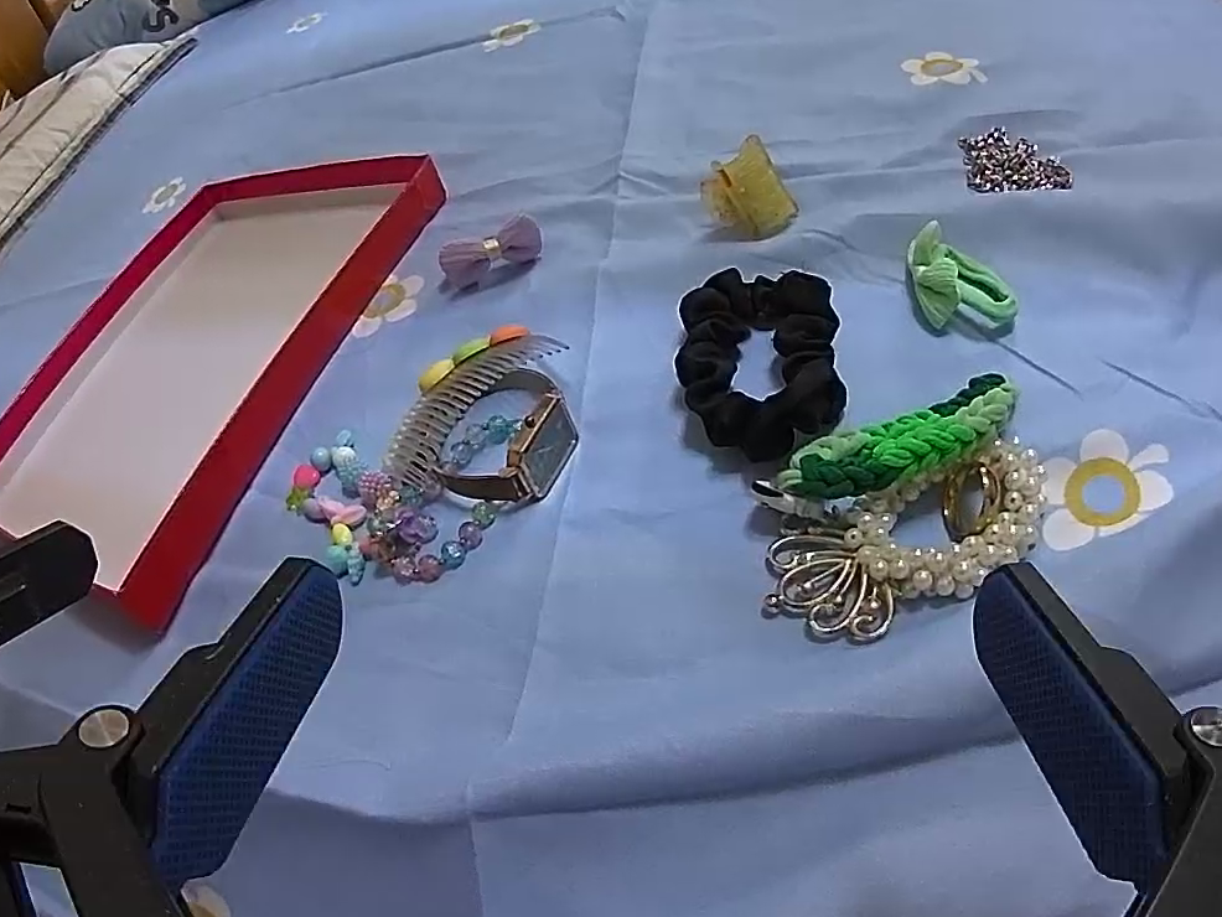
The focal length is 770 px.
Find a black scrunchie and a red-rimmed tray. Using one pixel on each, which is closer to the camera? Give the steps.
Black scrunchie: at (791, 302), depth ≈ 27.8 cm
Red-rimmed tray: at (156, 409), depth ≈ 34.2 cm
Comparison: 27.8 < 34.2
Closer to the camera: black scrunchie
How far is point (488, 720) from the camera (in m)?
0.200
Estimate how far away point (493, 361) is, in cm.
29.7
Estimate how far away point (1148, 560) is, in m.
0.178
